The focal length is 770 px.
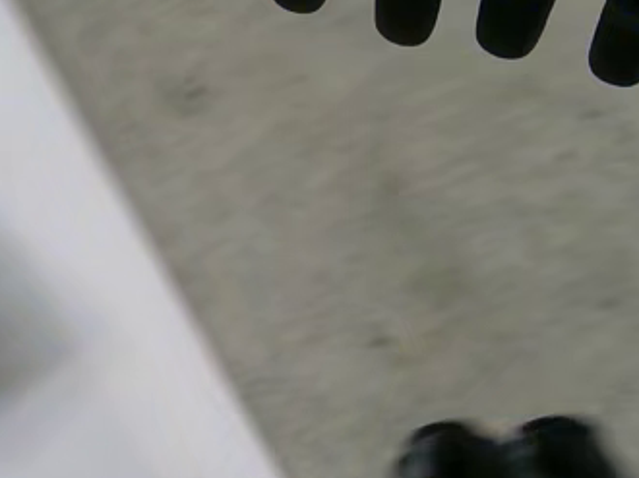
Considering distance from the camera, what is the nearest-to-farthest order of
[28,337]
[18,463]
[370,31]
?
[18,463] < [28,337] < [370,31]

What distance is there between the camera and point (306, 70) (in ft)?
1.606

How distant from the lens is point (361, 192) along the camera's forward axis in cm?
49.7

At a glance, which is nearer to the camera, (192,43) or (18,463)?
(18,463)

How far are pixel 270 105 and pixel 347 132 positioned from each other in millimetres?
52

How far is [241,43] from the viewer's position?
1.608 ft

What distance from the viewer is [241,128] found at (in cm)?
49.7

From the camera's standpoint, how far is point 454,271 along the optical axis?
19.70 inches

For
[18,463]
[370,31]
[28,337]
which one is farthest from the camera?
[370,31]

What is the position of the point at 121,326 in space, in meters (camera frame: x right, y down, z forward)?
(-0.104, 0.045, 0.391)

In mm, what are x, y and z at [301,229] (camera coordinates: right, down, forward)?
(-13, -6, 503)

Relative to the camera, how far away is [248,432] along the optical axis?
508mm

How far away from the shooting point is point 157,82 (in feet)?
1.628

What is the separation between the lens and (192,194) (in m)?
0.504

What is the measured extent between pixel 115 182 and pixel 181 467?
213mm

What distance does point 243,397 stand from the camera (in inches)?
20.52

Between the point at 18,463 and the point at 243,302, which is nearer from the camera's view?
the point at 18,463

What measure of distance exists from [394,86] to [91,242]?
0.687 ft

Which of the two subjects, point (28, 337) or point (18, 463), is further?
point (28, 337)

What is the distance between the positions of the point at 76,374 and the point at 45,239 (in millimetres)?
76

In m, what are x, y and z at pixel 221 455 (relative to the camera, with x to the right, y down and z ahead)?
(-0.057, 0.127, 0.435)

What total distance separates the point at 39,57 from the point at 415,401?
0.334 meters

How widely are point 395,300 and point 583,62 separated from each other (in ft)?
0.601
